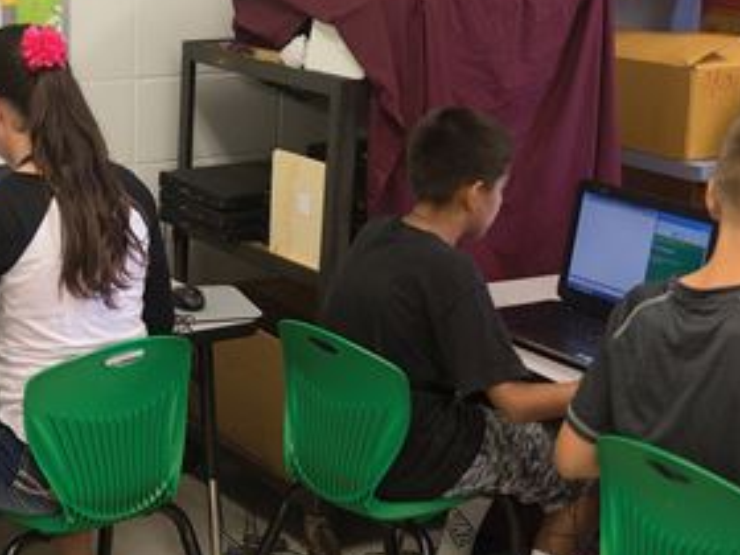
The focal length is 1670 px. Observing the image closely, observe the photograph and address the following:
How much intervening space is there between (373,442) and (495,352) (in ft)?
0.88

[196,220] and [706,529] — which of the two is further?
[196,220]

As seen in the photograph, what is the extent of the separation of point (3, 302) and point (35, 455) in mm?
288

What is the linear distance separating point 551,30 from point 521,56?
0.33 ft

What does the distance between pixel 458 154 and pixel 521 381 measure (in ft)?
1.39

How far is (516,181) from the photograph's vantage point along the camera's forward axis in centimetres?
389

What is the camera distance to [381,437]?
2.92 metres

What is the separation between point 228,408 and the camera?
412cm

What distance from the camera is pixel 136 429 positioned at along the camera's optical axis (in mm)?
2957

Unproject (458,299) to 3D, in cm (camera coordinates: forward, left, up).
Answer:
(295, -15, -4)

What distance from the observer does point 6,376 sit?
2.98m

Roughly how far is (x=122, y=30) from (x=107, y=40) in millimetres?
49

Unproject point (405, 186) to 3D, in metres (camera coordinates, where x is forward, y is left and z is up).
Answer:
(3.68, -0.08, 0.20)

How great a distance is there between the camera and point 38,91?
2.89 meters

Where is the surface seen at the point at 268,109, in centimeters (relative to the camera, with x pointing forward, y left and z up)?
(432, 26, 43)

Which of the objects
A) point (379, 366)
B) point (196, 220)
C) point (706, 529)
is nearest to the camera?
point (706, 529)

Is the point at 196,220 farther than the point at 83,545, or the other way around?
the point at 196,220

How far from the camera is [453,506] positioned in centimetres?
311

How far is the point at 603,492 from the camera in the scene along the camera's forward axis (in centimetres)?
255

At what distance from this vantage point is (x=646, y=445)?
2407mm

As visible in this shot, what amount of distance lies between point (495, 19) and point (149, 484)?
4.48ft

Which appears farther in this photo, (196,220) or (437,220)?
(196,220)

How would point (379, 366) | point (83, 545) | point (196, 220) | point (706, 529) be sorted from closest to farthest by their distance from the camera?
1. point (706, 529)
2. point (379, 366)
3. point (83, 545)
4. point (196, 220)
